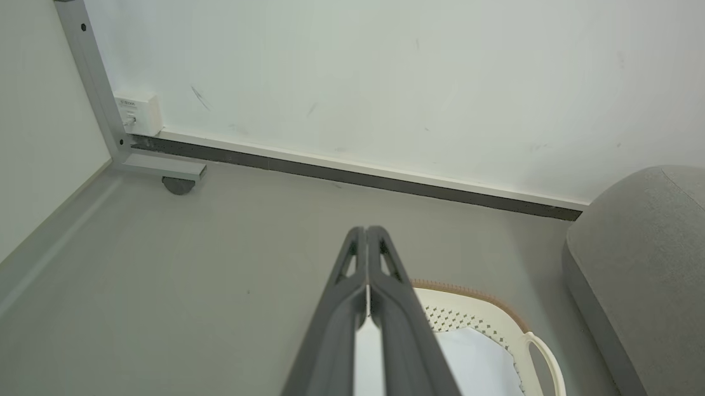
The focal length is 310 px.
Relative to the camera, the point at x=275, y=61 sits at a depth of 68cm.
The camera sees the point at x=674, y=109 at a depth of 67cm.
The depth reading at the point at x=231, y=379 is 46cm.
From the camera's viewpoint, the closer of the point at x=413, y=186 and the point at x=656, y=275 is the point at x=656, y=275.
